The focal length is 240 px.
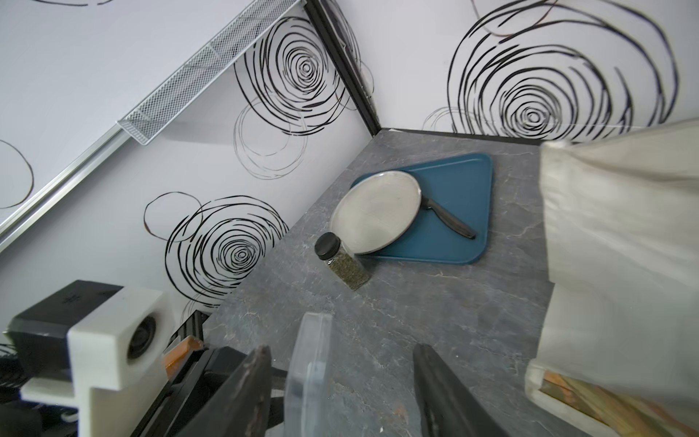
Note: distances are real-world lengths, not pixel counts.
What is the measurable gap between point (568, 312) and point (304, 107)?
652 millimetres

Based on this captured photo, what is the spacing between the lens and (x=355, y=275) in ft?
1.350

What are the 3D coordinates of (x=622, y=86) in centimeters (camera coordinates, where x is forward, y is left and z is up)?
(32.1, -36.9, 16.1)

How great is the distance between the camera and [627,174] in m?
0.114

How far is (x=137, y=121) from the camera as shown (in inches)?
17.28

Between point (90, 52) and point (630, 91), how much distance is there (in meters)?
0.848

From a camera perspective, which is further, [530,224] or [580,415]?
[530,224]

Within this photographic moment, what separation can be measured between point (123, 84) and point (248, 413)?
2.067 ft

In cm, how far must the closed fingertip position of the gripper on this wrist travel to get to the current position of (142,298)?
10.1

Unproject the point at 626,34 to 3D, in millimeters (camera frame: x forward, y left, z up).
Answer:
(289, -338, 203)

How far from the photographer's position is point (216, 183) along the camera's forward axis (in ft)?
2.005

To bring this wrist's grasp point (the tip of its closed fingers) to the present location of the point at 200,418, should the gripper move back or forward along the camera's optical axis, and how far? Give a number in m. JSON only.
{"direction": "back", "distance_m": 0.034}

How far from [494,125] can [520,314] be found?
361 millimetres

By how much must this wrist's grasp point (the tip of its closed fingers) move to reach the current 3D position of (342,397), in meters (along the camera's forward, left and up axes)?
(0.241, 0.000, -0.180)

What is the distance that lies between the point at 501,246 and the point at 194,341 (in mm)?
637

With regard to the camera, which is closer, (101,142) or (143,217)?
(101,142)

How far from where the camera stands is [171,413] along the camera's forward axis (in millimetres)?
137

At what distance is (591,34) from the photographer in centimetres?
31.1

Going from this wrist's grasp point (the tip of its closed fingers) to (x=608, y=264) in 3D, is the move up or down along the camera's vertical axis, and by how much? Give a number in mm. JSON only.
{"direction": "up", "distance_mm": 21}

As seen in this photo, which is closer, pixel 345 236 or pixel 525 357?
pixel 525 357

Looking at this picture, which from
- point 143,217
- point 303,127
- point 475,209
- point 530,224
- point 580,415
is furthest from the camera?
point 303,127

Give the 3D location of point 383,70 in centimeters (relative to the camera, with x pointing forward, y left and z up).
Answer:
(62.6, -10.7, 35.1)

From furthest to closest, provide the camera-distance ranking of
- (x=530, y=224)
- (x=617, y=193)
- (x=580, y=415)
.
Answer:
(x=530, y=224), (x=580, y=415), (x=617, y=193)

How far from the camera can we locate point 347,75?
2.253 ft

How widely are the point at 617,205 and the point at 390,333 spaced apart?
0.289m

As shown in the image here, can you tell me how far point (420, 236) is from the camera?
16.58 inches

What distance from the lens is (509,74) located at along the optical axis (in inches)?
16.28
